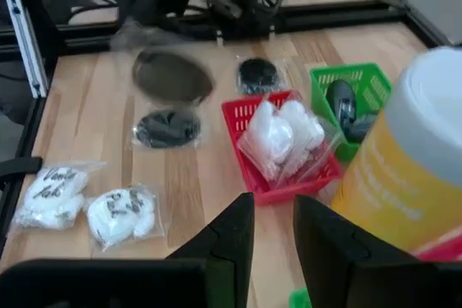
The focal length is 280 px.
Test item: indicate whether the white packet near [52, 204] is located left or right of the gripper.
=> left
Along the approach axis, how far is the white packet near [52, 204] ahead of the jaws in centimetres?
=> 18.2 cm
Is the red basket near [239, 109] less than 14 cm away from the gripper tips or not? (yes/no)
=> no
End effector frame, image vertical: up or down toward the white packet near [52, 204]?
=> down
